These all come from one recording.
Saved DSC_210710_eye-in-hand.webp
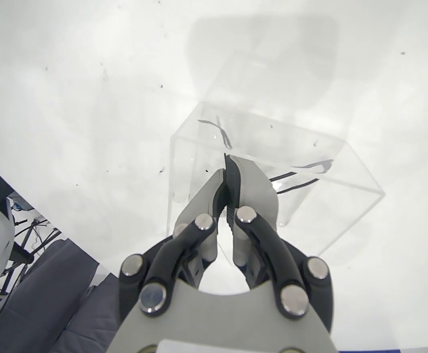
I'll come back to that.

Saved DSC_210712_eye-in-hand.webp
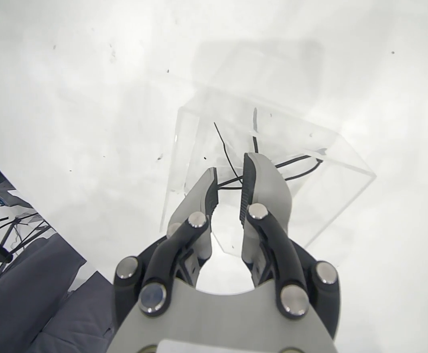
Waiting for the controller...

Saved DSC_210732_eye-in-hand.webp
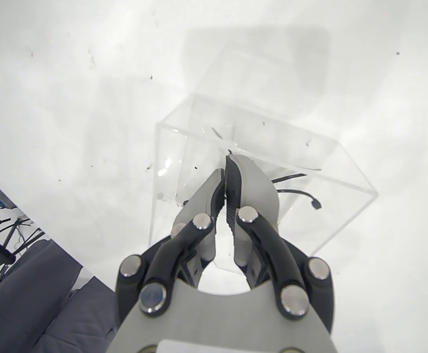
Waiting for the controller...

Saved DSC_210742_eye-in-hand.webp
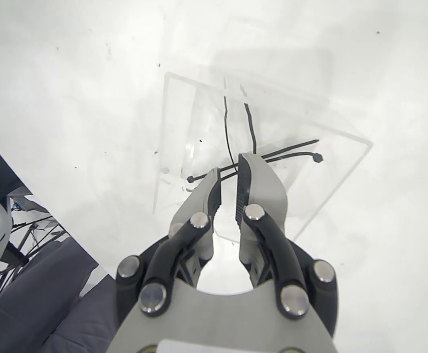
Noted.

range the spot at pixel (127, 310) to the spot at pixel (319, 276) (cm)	6
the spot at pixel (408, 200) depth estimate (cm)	13
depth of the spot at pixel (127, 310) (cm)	6
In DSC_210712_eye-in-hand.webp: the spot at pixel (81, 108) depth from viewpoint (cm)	13
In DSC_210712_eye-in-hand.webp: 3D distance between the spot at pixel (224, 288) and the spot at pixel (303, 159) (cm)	21
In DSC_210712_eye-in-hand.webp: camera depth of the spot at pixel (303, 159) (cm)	13
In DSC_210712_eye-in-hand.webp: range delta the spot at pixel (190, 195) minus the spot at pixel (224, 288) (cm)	-15
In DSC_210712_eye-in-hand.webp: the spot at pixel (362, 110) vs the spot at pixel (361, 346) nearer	spot at pixel (362, 110)
